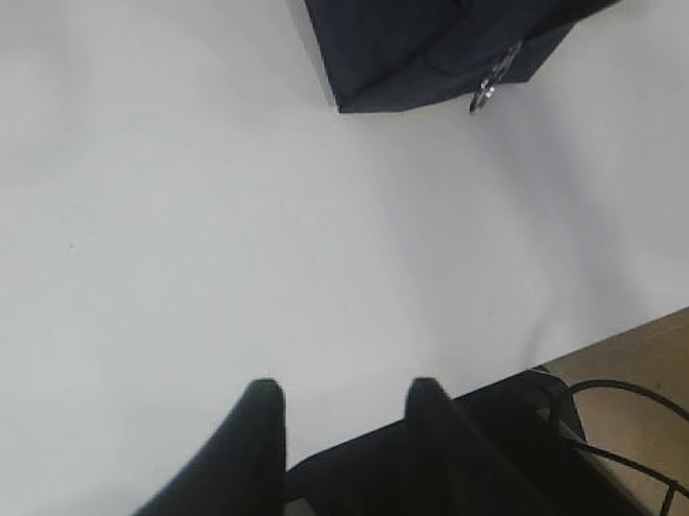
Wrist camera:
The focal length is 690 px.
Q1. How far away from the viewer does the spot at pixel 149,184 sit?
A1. 352 mm

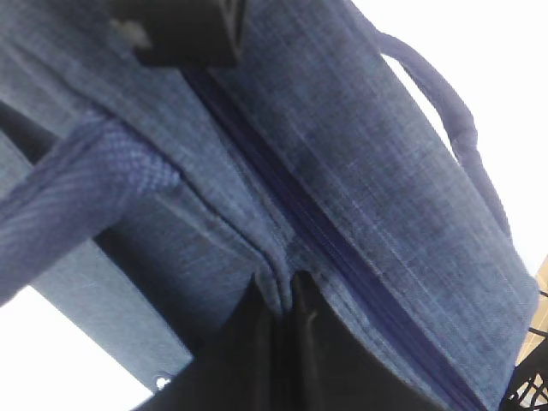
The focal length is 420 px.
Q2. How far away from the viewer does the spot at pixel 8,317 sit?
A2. 232 mm

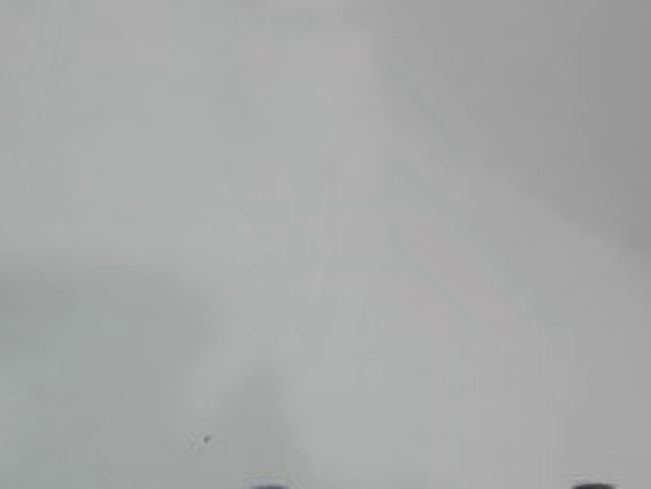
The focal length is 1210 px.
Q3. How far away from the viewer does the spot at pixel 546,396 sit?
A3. 337 mm

